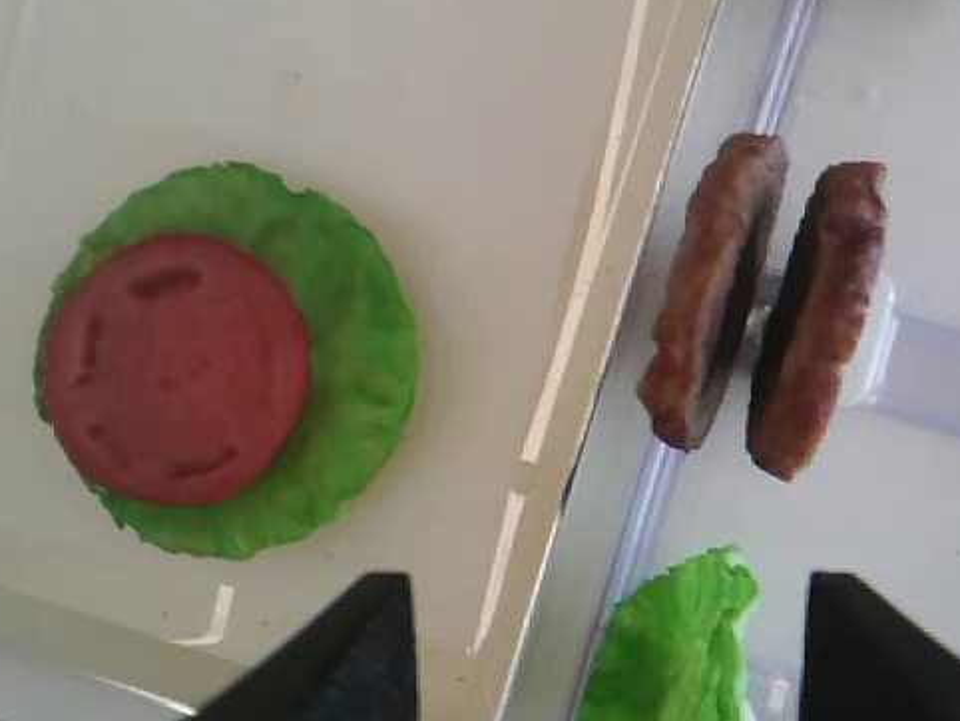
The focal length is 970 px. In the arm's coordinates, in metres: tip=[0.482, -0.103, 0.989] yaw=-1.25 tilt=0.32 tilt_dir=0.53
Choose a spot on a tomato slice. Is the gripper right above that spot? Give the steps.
Tomato slice: pixel (178, 347)
Going straight down, the gripper lands at: (647, 472)
Gap right in the image ≈ -0.145 m
Gap up in the image ≈ 0.040 m
Image right, in the arm's axes = (cos(yaw), sin(yaw)) = (cos(-1.25), sin(-1.25)) = (0.315, -0.949)
Image up, in the arm's axes = (-sin(yaw), cos(yaw)) = (0.949, 0.315)
Move = gap right · image right + gap up · image up = -0.145 · (0.315, -0.949) + 0.040 · (0.949, 0.315) = (-0.008, 0.150) m
Goal = tip + move = (0.482, -0.103) + (-0.008, 0.150) = (0.474, 0.047) m
Length of the move = √((-0.008)² + 0.150²) = 0.150 m
Lined up (within 0.02 m)? 0.150 ≥ 0.02, so no
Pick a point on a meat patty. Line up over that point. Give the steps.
Meat patty: pixel (731, 210)
Going straight down, the gripper lands at: (647, 472)
Gap right in the image ≈ 0.022 m
Gap up in the image ≈ 0.073 m
Image right, in the arm's axes = (cos(yaw), sin(yaw)) = (cos(-1.25), sin(-1.25)) = (0.315, -0.949)
Image up, in the arm's axes = (-sin(yaw), cos(yaw)) = (0.949, 0.315)
Move = gap right · image right + gap up · image up = 0.022 · (0.315, -0.949) + 0.073 · (0.949, 0.315) = (0.076, 0.002) m
Goal = tip + move = (0.482, -0.103) + (0.076, 0.002) = (0.558, -0.101) m
Length of the move = √(0.076² + 0.002²) = 0.076 m
Lined up already (within 0.02 m)? 0.076 ≥ 0.02, so no
